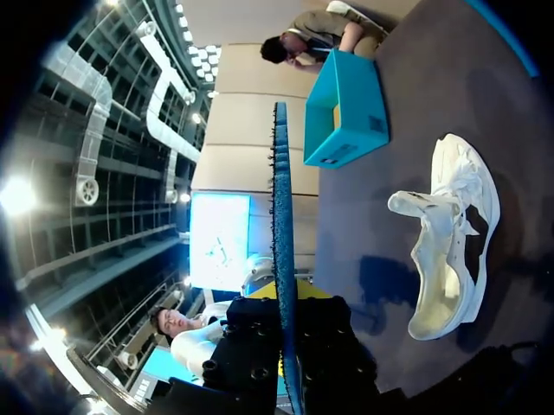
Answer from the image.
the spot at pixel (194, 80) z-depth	14.3 feet
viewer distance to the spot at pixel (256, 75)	6.5 feet
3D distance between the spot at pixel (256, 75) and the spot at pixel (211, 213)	6.4 feet
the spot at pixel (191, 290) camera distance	18.9 feet
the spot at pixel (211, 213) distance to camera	5.8 feet
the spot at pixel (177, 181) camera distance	17.7 feet
